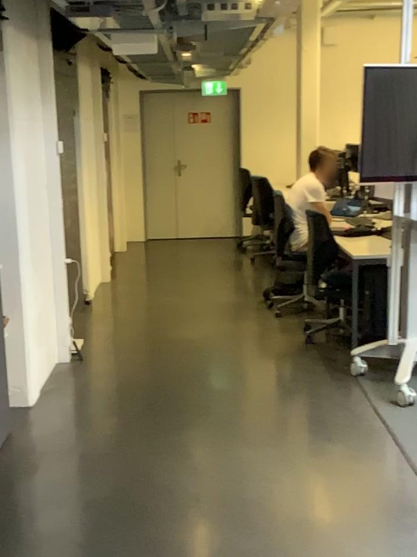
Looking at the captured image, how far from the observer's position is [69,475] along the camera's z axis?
4244 mm

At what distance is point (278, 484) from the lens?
163 inches

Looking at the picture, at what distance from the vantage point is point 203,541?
3.57 metres

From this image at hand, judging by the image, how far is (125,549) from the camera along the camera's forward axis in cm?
351
